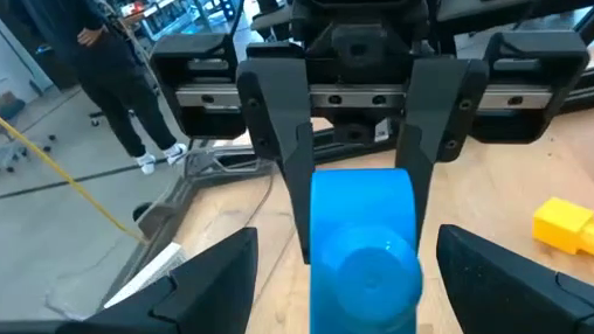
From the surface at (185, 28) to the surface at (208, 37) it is 5.30 m.
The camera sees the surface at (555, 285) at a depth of 0.07 m.
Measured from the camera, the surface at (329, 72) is 0.17 m away.
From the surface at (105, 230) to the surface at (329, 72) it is 2.61 m.
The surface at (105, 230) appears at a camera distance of 2.43 m.
